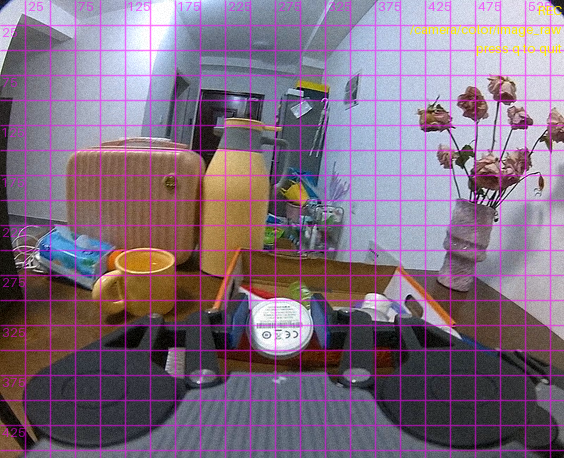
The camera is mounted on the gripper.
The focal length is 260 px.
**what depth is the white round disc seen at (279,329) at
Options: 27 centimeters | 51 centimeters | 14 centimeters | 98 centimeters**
14 centimeters

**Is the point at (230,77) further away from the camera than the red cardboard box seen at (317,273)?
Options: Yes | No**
Yes

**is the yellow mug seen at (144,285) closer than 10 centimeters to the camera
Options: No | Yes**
No

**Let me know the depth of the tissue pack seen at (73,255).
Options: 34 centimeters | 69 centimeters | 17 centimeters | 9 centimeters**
34 centimeters

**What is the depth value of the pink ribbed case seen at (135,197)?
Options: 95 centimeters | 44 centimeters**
44 centimeters

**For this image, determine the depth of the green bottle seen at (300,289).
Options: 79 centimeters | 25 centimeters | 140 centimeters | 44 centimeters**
44 centimeters

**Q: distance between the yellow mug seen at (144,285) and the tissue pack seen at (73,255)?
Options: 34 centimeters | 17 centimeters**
17 centimeters

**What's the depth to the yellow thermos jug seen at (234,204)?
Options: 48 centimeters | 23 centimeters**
48 centimeters

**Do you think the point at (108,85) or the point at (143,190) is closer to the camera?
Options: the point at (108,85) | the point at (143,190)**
the point at (143,190)

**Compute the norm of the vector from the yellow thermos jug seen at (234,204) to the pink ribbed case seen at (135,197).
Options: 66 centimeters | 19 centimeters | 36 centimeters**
19 centimeters

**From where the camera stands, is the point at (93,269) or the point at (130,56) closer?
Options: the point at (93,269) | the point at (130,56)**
the point at (93,269)

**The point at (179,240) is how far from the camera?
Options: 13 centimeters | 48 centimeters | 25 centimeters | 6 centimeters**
48 centimeters

